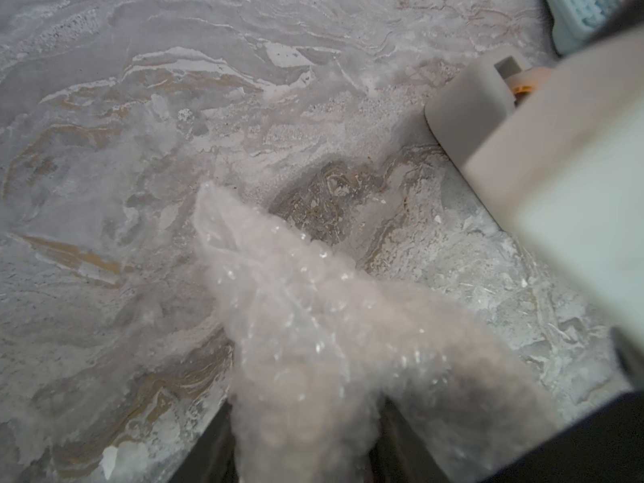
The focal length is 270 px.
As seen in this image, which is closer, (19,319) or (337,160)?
(19,319)

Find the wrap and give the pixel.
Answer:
[303,313]

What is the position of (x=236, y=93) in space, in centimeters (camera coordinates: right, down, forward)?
(-5.8, -9.3, 18.1)

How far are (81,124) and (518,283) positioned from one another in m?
0.311

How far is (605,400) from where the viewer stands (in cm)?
21.7

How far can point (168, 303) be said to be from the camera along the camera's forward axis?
0.141 metres

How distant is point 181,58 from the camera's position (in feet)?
0.572

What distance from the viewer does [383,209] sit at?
19.5 cm

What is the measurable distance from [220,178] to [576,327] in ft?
0.949

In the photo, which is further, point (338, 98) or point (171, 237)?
point (338, 98)

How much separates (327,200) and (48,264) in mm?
156

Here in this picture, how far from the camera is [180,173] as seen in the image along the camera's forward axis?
6.21 inches

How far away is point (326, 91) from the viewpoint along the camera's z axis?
203mm

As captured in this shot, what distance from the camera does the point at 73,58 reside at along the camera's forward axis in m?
0.154

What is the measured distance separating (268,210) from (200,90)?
0.087 meters

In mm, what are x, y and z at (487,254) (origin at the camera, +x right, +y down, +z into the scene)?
(126, 10, 215)

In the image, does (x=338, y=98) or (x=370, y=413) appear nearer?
(x=370, y=413)

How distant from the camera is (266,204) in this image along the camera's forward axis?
169 mm
